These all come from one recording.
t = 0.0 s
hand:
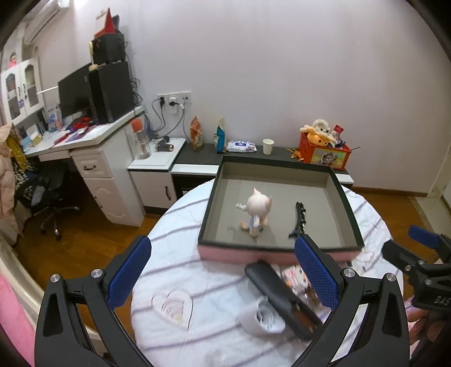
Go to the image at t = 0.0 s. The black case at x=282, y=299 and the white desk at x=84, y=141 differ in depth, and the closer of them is the black case.
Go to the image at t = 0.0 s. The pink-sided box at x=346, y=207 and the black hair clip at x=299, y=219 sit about 0.109 m from each other.
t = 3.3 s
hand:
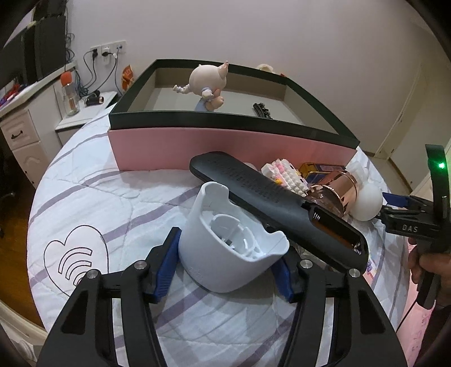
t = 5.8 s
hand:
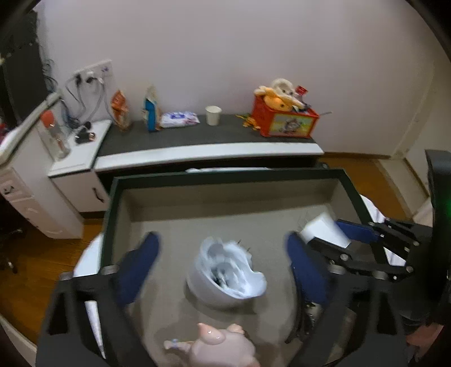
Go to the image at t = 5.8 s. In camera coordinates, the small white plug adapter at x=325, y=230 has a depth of 0.169 m.
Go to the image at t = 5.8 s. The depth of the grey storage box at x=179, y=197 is 0.183 m.
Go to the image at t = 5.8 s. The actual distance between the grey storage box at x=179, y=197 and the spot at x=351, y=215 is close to 0.219 m.
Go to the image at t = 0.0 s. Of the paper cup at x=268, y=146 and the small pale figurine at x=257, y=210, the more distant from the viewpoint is the paper cup.
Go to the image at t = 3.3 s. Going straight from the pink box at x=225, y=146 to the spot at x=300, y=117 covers 0.225 m.
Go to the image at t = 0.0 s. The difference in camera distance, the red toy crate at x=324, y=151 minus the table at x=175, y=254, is 0.664 m.
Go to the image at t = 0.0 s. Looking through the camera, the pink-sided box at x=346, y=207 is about 0.286 m away.
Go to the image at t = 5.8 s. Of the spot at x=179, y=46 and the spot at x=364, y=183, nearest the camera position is the spot at x=179, y=46.
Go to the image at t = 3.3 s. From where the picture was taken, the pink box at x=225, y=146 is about 0.149 m away.
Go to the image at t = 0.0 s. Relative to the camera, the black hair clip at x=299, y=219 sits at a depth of 0.317 m.
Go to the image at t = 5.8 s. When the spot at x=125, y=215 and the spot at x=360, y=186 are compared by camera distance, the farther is the spot at x=360, y=186.
